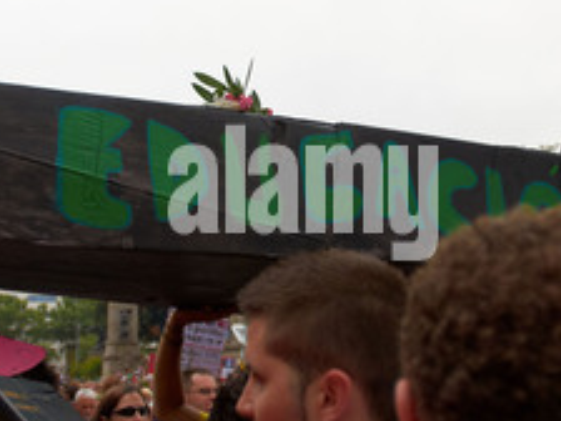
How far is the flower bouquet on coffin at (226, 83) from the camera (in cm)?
317.6
